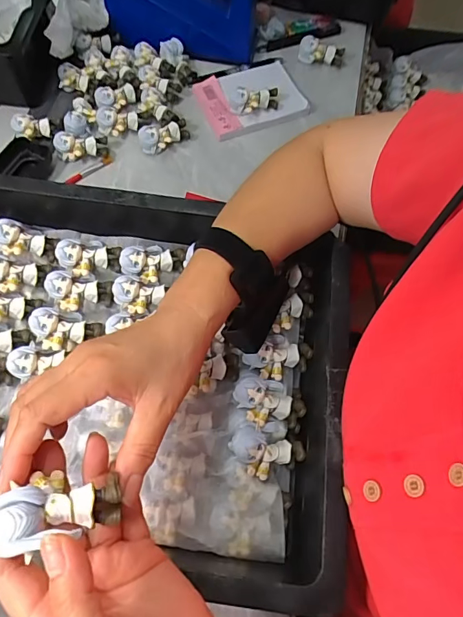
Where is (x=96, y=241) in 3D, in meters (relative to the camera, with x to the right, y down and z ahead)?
(-0.139, -0.069, 0.426)

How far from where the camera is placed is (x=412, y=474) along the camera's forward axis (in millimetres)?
229

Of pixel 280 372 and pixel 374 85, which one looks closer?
pixel 280 372

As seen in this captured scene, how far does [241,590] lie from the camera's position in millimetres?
261

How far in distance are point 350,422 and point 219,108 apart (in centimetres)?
40.3

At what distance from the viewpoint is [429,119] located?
263 millimetres

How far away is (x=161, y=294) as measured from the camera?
15.61 inches

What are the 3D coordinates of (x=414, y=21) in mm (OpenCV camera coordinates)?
(290, -457, 658)

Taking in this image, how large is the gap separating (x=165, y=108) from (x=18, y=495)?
0.44m

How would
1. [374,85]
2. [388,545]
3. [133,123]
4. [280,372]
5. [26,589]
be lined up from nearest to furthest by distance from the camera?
[26,589] < [388,545] < [280,372] < [133,123] < [374,85]

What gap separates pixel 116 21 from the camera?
0.52 metres

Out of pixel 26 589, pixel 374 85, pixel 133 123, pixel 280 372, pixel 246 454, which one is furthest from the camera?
pixel 374 85

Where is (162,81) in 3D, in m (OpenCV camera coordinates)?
(-0.083, -0.274, 0.499)

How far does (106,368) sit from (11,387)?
19.3 centimetres

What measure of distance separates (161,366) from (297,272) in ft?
0.67

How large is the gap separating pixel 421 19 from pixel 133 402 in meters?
0.78

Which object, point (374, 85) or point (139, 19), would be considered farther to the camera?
point (374, 85)

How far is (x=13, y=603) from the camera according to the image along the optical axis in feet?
0.64

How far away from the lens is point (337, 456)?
0.978ft

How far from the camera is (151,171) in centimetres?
49.2

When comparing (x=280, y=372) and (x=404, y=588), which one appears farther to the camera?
(x=280, y=372)

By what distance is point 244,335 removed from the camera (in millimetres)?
338

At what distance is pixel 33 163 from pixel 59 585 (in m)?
0.46
